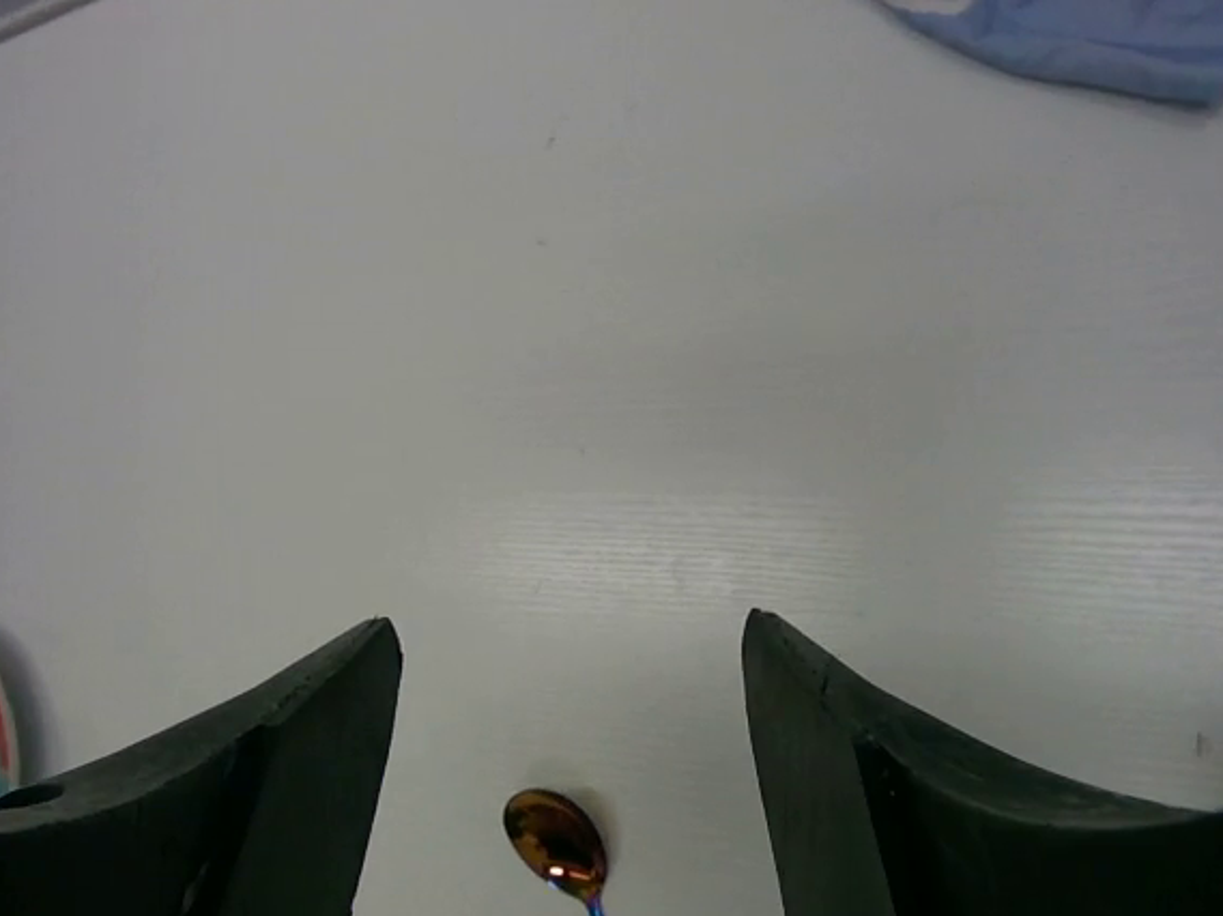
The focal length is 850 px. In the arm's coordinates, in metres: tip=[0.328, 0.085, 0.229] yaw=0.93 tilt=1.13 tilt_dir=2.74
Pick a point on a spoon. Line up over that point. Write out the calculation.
Spoon: at (555, 839)
Where the gripper would land: (827, 662)
Offset right in the image: about -0.111 m
Offset up in the image: about -0.069 m
Image right, in the arm's axes = (cos(yaw), sin(yaw)) = (cos(0.93), sin(0.93)) = (0.598, 0.802)
Image up, in the arm's axes = (-sin(yaw), cos(yaw)) = (-0.802, 0.598)
Move = offset right * image right + offset up * image up = -0.111 * (0.598, 0.802) + (-0.069) * (-0.802, 0.598) = (-0.011, -0.130) m
Target = tip + move = (0.328, 0.085) + (-0.011, -0.130) = (0.317, -0.045) m
Length of the move = sqrt((-0.011)^2 + (-0.130)^2) = 0.130 m
Already lined up (within 0.02 m)? 0.130 >= 0.02, so no
